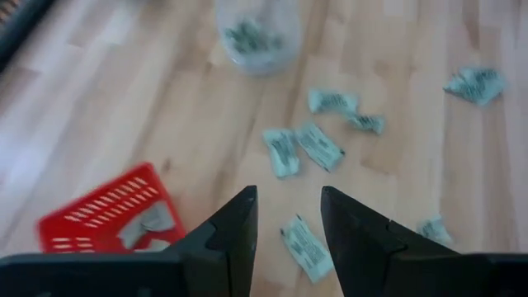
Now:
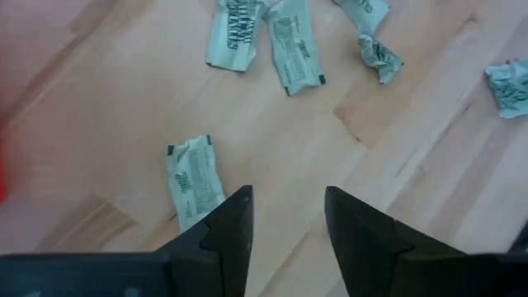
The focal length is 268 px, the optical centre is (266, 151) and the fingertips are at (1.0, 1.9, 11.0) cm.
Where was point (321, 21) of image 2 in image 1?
[323, 124]
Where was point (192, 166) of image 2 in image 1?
[297, 236]
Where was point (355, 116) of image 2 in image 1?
[375, 161]
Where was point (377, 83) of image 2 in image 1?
[376, 136]
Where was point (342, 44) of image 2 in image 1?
[342, 128]
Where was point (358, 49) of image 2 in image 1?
[352, 125]
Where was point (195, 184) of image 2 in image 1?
[304, 246]
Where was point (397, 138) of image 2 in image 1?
[412, 159]
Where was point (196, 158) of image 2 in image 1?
[298, 231]
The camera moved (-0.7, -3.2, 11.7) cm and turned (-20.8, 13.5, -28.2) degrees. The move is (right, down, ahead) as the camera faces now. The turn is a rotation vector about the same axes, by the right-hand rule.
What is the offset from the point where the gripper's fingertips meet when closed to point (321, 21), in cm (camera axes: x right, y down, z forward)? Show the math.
Match in image 1: (323, 124)
Lens distortion: small
Corrected for the turn = (323, 124) rotated by (20.8, -13.5, 28.2) degrees = (294, 41)
Disparity in x = 294 − 321 = -27 px
Pixels from centre = 294 − 266 = 28 px
Depth = (focal length × move right − pixels from centre × move ahead) ÷ disparity = (268 × (-0.7) − 28 × 11.7) ÷ (-27) = (-187.6 − 327.6) ÷ (-27) = -515.2 ÷ (-27) = 19.1 cm
Right of the camera = (x − centre x) × depth ÷ focal length = (321 − 266) × 19.1 ÷ 268 = 3.9 cm
Down from the camera = (y − centre y) × depth ÷ focal length = (21 − 151) × 19.1 ÷ 268 = -9.3 cm
Offset = (right, down, depth) − fingertips = (3.9, -9.3, 19.1) − (1.0, 1.9, 11.0) = (2.9, -11.2, 8.1) cm
Between the fingers? no
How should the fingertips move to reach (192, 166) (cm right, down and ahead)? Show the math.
Match in image 1: (297, 236)
Lens distortion: small
Corrected for the turn = (297, 236) rotated by (20.8, -13.5, 28.2) degrees = (216, 129)
Disparity in y = 129 − 166 = -37 px
Pixels from centre = 129 − 151 = -22 px
Depth = (focal length × move down − pixels from centre × move ahead) ÷ disparity = (268 × (-3.2) − (-22) × 11.7) ÷ (-37) = (-857.6 − (-257.4)) ÷ (-37) = -600.2 ÷ (-37) = 16.2 cm
Right of the camera = (x − centre x) × depth ÷ focal length = (192 − 266) × 16.2 ÷ 268 = -4.5 cm
Down from the camera = (y − centre y) × depth ÷ focal length = (166 − 151) × 16.2 ÷ 268 = 0.9 cm
Offset = (right, down, depth) − fingertips = (-4.5, 0.9, 16.2) − (1.0, 1.9, 11.0) = (-5.5, -1.0, 5.2) cm
Between the fingers? no
